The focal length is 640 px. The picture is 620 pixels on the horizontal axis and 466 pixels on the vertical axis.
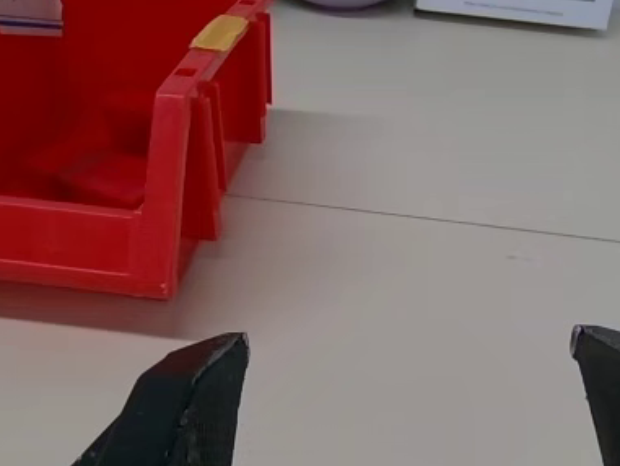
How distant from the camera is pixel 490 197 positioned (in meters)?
0.320

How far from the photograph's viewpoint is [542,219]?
1.001ft

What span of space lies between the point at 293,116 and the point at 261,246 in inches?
5.22

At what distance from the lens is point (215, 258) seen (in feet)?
0.890

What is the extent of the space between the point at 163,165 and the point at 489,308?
0.133 metres

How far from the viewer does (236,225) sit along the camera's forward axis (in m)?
0.291

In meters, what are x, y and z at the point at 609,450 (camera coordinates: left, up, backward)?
(-0.043, -0.031, -0.087)

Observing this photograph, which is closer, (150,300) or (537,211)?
(150,300)

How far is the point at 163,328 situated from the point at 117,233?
4.1 centimetres

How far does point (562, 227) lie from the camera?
300 millimetres

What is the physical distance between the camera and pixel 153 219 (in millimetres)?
213

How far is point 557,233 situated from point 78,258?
207 millimetres

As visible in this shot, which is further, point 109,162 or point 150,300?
point 109,162

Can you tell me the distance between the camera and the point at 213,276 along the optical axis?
26.1 cm

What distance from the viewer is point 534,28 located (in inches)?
21.75

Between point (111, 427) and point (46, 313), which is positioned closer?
point (111, 427)

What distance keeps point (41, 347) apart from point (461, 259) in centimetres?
16.9

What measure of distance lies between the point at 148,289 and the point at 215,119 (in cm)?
7.1

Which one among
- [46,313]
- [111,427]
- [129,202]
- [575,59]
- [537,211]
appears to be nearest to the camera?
[111,427]

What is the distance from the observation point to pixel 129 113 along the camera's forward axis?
30.9cm

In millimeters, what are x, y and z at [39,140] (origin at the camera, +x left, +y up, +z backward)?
(131, 44, -326)

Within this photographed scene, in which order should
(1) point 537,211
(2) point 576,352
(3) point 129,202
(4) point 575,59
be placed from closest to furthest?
(2) point 576,352 < (3) point 129,202 < (1) point 537,211 < (4) point 575,59

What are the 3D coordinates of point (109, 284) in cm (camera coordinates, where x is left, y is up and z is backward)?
(6.6, -1.7, -21.5)
